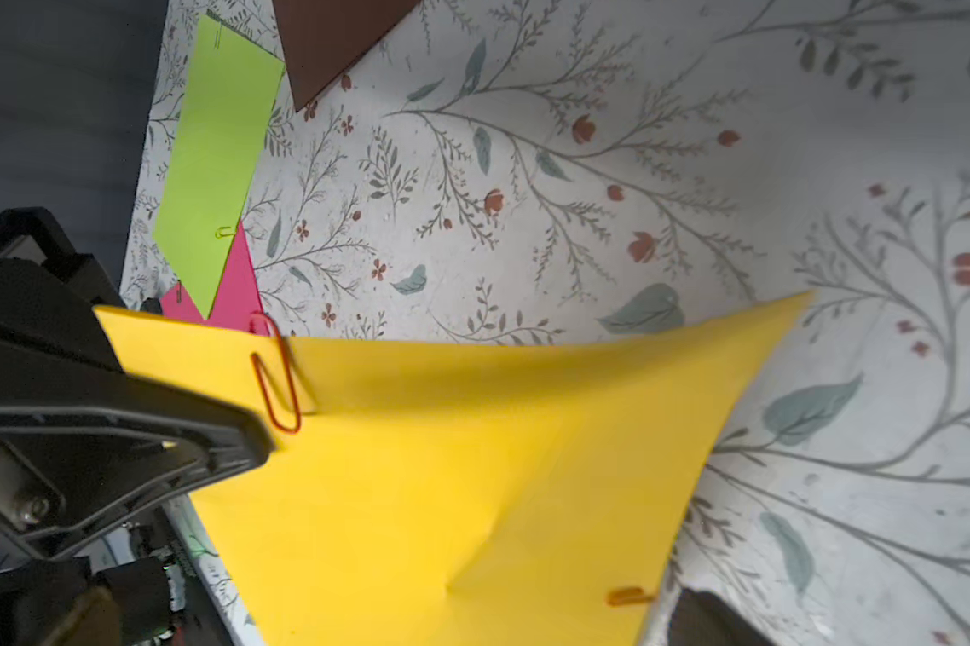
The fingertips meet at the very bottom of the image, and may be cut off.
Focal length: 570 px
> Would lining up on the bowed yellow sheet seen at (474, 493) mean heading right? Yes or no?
yes
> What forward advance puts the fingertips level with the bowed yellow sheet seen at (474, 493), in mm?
approx. 46 mm
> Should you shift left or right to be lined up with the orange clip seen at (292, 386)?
left
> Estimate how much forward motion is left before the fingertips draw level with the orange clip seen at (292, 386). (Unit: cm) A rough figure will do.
approx. 4 cm
